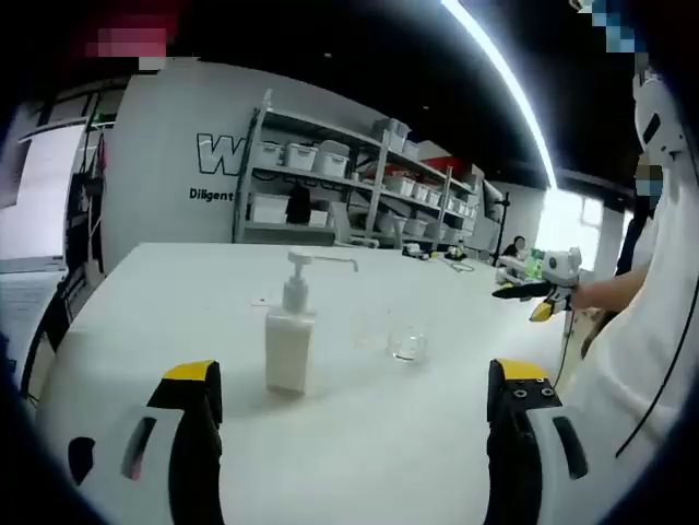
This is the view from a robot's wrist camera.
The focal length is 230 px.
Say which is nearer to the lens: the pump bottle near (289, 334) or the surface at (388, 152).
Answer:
The pump bottle near (289, 334)
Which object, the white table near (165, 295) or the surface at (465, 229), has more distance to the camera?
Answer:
The surface at (465, 229)
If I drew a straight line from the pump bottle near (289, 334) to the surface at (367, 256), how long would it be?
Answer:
0.99 m
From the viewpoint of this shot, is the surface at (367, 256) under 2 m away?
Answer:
Yes
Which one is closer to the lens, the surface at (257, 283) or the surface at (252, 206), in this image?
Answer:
The surface at (257, 283)
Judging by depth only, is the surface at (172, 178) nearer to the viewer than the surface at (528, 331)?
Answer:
No
